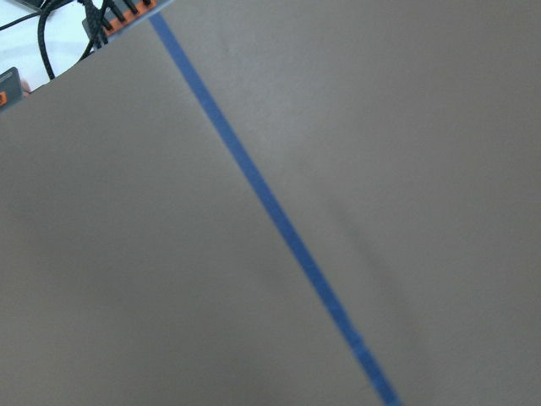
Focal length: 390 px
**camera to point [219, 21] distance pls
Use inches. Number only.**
11.7

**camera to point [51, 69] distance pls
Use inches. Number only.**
13.8

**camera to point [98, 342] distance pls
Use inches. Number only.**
10.4

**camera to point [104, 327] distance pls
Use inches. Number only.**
10.5

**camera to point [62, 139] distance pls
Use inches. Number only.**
11.5

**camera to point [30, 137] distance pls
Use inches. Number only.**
11.6

